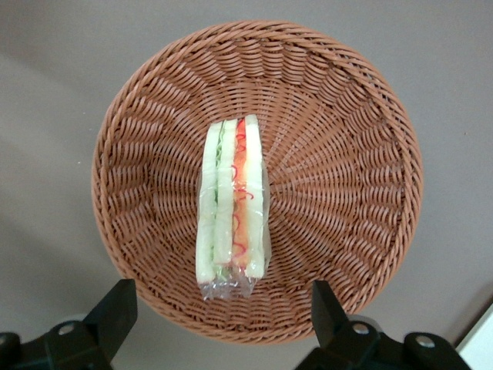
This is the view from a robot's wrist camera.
To drag the basket @ <347, 153> away from the centre of the photo, which way should it be pulled, right or left?
Answer:
Right
Suppose the image is cut down the middle and the two halves trade places. Would the part of the basket @ <347, 153> then sit in the left-hand half?
Answer:
Yes
